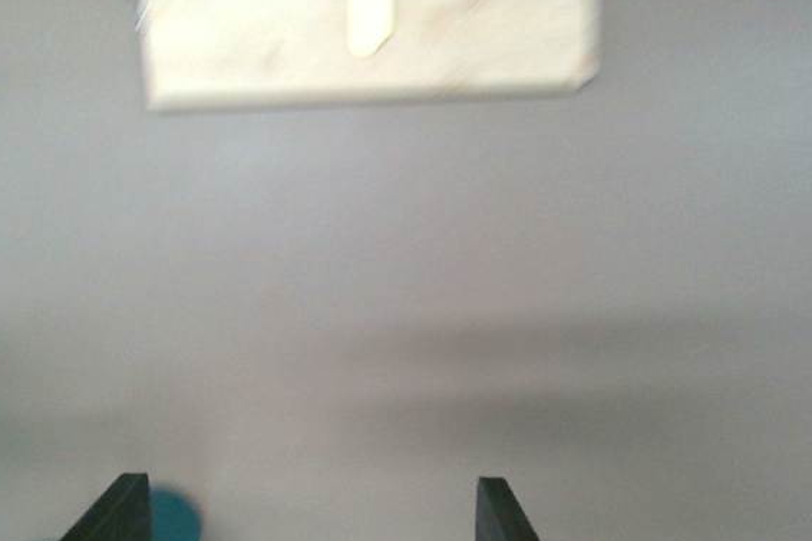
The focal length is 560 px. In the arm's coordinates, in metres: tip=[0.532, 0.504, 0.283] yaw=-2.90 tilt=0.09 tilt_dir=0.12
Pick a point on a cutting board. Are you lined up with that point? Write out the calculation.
Cutting board: at (243, 22)
Where the gripper would land: (372, 321)
Gap right in the image ≈ -0.098 m
Gap up in the image ≈ 0.235 m
Image right, in the arm's axes = (cos(yaw), sin(yaw)) = (cos(-2.90), sin(-2.90)) = (-0.971, -0.239)
Image up, in the arm's axes = (-sin(yaw), cos(yaw)) = (0.239, -0.971)
Move = gap right × image right + gap up × image up = -0.098 × (-0.971, -0.239) + 0.235 × (0.239, -0.971) = (0.151, -0.205) m
Goal = tip + move = (0.532, 0.504) + (0.151, -0.205) = (0.683, 0.299) m
Distance to move = √(0.151² + (-0.205)²) = 0.255 m
Lined up (within 0.02 m)? 0.255 ≥ 0.02, so no
